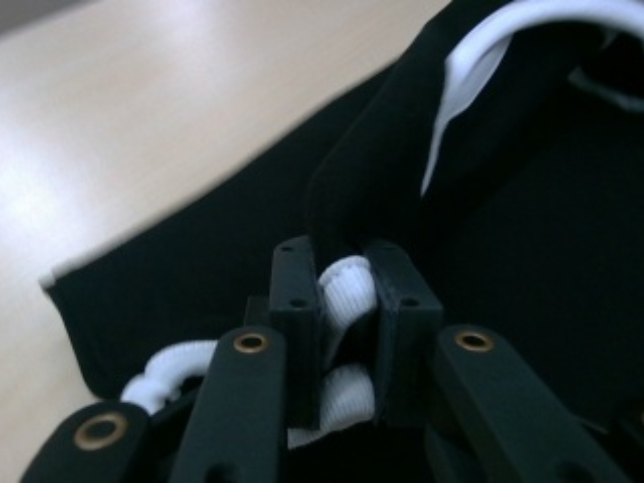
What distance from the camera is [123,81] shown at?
0.300m

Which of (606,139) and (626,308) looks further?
(606,139)

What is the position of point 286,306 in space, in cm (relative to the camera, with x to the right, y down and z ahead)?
(-0.6, 1.2, 7.9)

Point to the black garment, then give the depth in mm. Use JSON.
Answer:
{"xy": [576, 280], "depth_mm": 179}

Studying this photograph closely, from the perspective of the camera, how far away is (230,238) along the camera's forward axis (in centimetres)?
19.7

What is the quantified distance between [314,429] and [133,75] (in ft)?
0.982

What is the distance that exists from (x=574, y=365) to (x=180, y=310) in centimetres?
14.5

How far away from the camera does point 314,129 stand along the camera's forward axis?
0.246 m

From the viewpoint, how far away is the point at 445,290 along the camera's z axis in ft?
0.586

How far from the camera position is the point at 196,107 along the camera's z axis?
27.1 centimetres

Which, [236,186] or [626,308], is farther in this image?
[236,186]

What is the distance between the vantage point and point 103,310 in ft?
0.570

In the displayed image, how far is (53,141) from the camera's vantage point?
0.258 meters

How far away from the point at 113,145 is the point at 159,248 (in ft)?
0.313

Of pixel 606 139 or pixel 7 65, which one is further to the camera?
pixel 7 65

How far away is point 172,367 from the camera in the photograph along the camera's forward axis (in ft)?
0.359

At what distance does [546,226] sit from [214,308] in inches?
5.80

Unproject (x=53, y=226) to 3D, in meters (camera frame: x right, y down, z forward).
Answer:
(-0.136, -0.008, 0.213)
